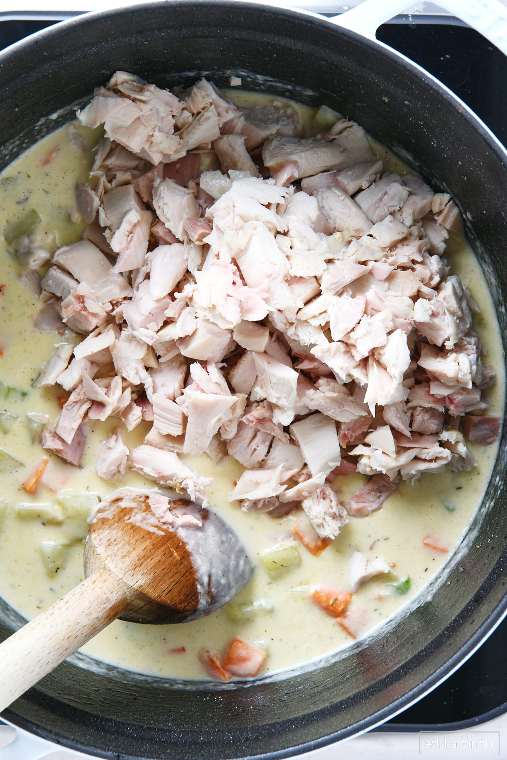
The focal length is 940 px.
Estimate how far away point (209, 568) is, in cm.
42.2
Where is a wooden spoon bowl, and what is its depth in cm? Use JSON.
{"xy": [165, 555], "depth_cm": 41.1}
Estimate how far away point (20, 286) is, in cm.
44.0
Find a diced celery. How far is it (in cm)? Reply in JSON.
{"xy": [248, 609], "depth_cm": 43.7}
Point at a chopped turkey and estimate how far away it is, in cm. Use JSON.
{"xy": [257, 307], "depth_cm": 41.1}
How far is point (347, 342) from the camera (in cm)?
41.5
